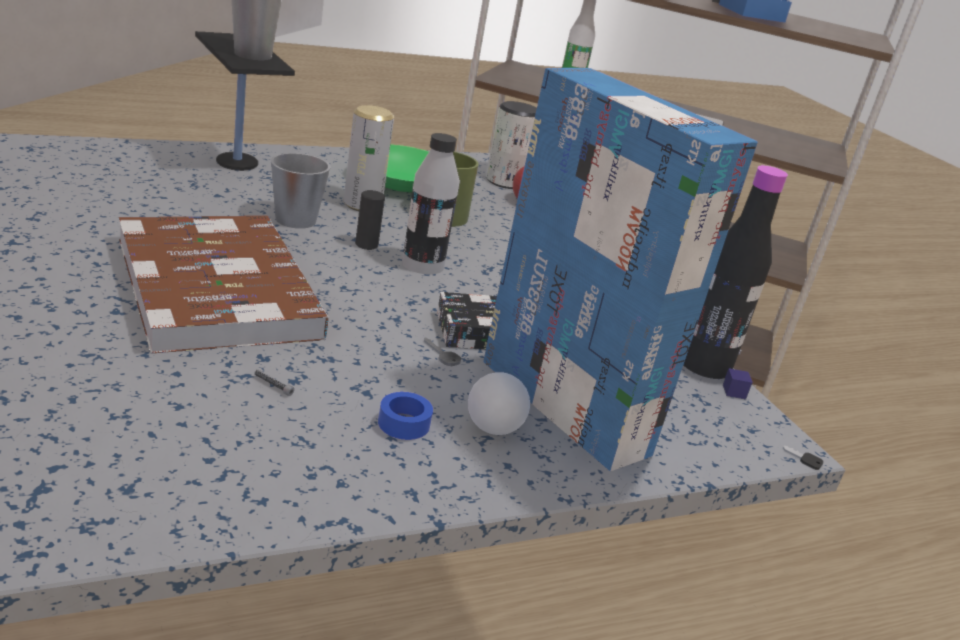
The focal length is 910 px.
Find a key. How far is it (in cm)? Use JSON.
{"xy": [806, 458], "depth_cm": 88.1}
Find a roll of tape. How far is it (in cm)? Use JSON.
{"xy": [402, 423], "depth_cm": 79.0}
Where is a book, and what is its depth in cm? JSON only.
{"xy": [217, 283], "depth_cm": 92.6}
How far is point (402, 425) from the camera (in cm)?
79.1
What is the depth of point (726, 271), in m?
0.942
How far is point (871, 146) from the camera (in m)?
5.639
